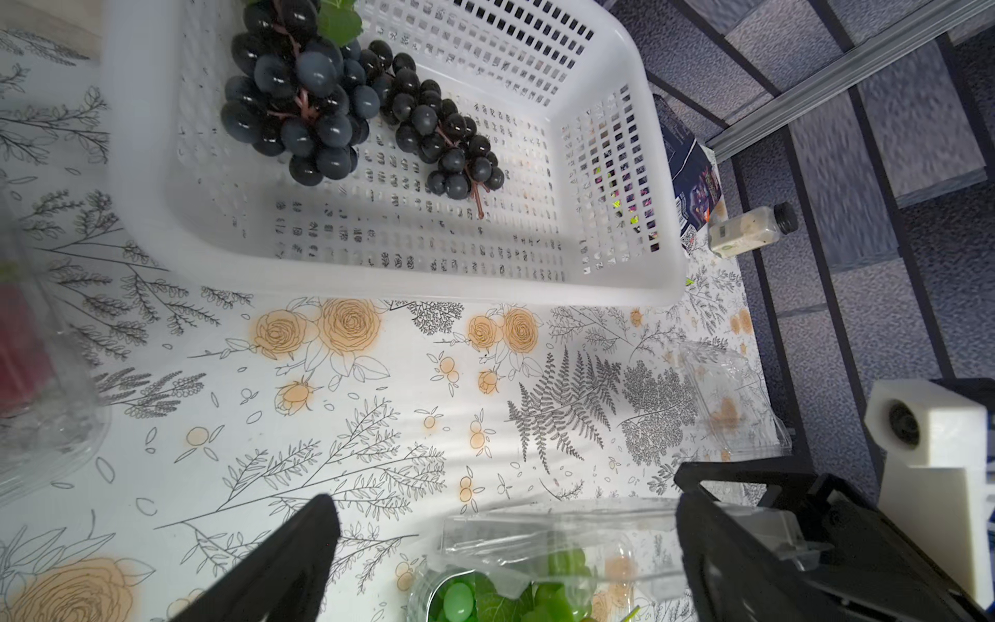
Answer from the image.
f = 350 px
Looking down the gripper's axis, the fingertips are behind the white basket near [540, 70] by 34.7 centimeters.
To line up with the white basket, the gripper must shift right.
In the wrist camera image, the vertical offset of the white basket from the gripper's pointing line is 12.9 centimeters up.
